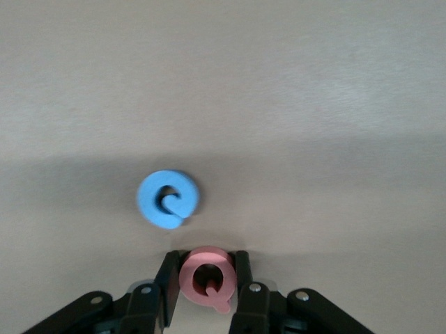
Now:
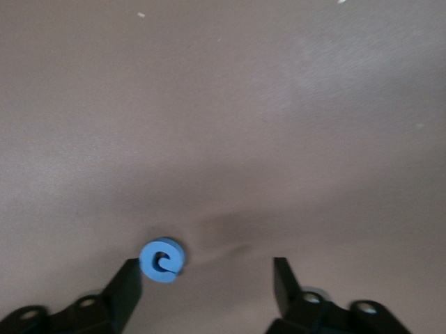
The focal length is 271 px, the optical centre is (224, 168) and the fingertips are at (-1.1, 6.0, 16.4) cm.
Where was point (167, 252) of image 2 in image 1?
[178, 188]
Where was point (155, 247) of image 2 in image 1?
[164, 178]
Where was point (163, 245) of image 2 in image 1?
[176, 178]
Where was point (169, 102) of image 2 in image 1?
out of view
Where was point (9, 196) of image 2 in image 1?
out of view
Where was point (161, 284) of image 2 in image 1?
[157, 231]
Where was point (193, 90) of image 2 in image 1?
out of view
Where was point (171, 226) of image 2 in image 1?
[183, 158]
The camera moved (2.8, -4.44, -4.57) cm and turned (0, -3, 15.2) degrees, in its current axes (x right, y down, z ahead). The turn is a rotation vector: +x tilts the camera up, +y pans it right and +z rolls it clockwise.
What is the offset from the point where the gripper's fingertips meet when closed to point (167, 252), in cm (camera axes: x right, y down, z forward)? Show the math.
Match in image 1: (178, 188)
Lens distortion: small
With the camera's turn undone = (178, 188) rotated by (0, 3, -15.2) degrees = (199, 197)
Shift in y = 197 - 252 = -55 px
Pixels from centre = 197 - 168 = 29 px
Depth = (focal length · move down - pixels from centre · move ahead) / shift = (271 · (-4.44) - 29 · (-4.57)) / (-55) = (-1203.24 - (-132.53)) / (-55) = -1070.71 / (-55) = 19.5 cm
Right of the camera = (x - centre x) · depth / focal length = (167 - 224) · 19.5 / 271 = -4.1 cm
Down from the camera = (y - centre y) · depth / focal length = (252 - 168) · 19.5 / 271 = 6.0 cm
From the fingertips = (right, down, depth) - fingertips = (-4.1, 6.0, 19.5) - (-1.1, 6.0, 16.4) = (-3.0, 0.0, 3.1) cm
Between the fingers? no
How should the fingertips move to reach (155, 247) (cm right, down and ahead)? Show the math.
Match in image 1: (164, 178)
Lens distortion: small
With the camera's turn undone = (164, 178) rotated by (0, 3, -15.2) degrees = (183, 191)
Shift in y = 191 - 247 = -56 px
Pixels from centre = 191 - 168 = 23 px
Depth = (focal length · move down - pixels from centre · move ahead) / shift = (271 · (-4.44) - 23 · (-4.57)) / (-56) = (-1203.24 - (-105.11)) / (-56) = -1098.13 / (-56) = 19.6 cm
Right of the camera = (x - centre x) · depth / focal length = (155 - 224) · 19.6 / 271 = -5.0 cm
Down from the camera = (y - centre y) · depth / focal length = (247 - 168) · 19.6 / 271 = 5.7 cm
From the fingertips = (right, down, depth) - fingertips = (-5.0, 5.7, 19.6) - (-1.1, 6.0, 16.4) = (-3.9, -0.3, 3.2) cm
Between the fingers? no
